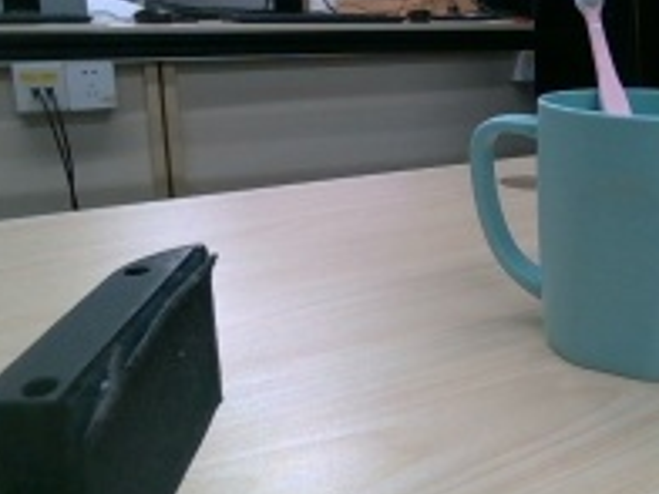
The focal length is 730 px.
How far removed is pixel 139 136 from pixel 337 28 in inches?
18.72

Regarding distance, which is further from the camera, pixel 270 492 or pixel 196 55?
pixel 196 55

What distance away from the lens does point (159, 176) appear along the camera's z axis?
1525mm

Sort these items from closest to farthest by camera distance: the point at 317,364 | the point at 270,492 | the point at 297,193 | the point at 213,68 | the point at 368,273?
the point at 270,492 < the point at 317,364 < the point at 368,273 < the point at 297,193 < the point at 213,68

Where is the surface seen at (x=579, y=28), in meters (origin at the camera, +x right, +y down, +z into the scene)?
(0.495, -0.433, 1.389)

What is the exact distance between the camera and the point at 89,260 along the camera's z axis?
1.382 ft

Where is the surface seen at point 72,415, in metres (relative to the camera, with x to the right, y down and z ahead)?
(-0.022, 0.014, 0.066)

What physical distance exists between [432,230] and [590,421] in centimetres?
22.6

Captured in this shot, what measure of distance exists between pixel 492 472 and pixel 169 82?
1.37 meters

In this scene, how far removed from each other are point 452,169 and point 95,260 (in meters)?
0.32

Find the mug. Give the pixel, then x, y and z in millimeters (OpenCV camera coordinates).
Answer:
(640, 230), at (108, -6, 243)

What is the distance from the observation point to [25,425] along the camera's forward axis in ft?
0.22

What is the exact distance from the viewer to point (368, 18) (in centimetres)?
165.5

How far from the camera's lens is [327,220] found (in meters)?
0.48

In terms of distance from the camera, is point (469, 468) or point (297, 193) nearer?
point (469, 468)

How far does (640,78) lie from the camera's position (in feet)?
4.74

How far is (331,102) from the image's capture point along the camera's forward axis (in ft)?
5.39

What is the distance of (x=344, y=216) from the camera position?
0.49 m
